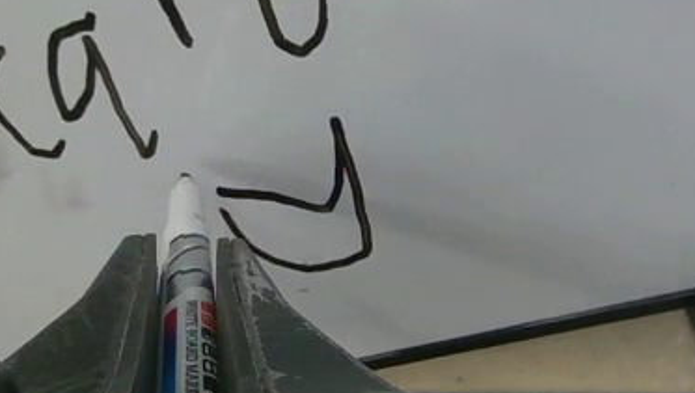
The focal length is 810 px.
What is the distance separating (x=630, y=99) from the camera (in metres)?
0.202

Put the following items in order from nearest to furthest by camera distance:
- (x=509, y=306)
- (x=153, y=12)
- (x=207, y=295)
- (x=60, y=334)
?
(x=60, y=334) < (x=207, y=295) < (x=153, y=12) < (x=509, y=306)

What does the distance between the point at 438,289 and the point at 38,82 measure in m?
0.125

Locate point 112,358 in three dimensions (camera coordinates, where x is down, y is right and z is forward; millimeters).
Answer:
(17, -25, 86)

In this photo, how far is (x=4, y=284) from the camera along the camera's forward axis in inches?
9.41

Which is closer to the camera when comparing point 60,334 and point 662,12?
point 60,334

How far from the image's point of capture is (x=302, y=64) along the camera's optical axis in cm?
19.4

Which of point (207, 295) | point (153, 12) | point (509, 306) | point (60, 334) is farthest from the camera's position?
point (509, 306)

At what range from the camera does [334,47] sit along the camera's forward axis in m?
0.191

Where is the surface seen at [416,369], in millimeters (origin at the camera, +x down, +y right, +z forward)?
(56, 21, 278)

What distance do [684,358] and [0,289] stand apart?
20.5 centimetres

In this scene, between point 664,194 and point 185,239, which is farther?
point 664,194

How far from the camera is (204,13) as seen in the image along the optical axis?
18.5 cm

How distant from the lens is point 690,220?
22.5 cm

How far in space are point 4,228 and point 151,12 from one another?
0.086m

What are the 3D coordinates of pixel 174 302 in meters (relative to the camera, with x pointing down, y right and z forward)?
(0.016, -0.026, 0.120)

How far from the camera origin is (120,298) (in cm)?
10.6

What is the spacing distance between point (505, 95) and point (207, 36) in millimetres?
72

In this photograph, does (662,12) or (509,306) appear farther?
(509,306)

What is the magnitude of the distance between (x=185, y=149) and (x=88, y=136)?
26 mm

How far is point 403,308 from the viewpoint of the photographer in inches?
9.66

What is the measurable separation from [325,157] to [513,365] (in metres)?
0.104

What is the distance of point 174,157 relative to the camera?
0.211m
